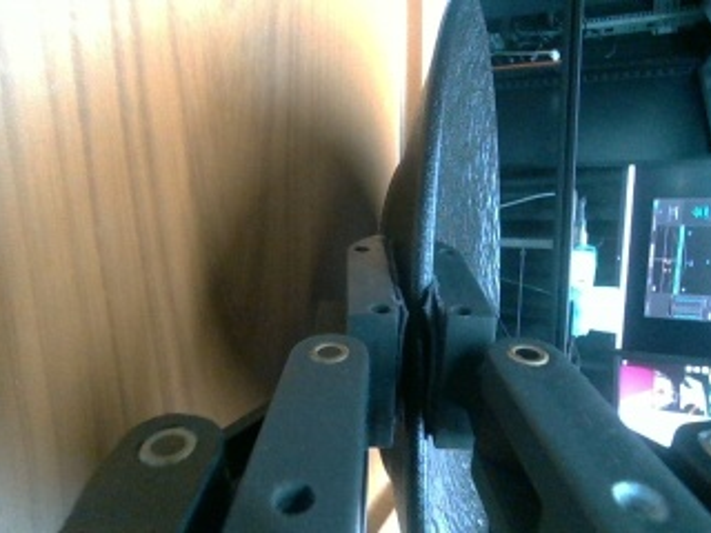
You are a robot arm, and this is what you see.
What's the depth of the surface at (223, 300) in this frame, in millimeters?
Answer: 150mm
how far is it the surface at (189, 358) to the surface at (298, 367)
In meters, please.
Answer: 0.082m
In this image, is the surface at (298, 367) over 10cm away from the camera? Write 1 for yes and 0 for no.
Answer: 0
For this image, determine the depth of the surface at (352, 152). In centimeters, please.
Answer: 22.3cm
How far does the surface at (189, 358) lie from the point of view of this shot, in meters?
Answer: 0.139m
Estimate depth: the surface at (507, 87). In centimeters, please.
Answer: 173.3cm
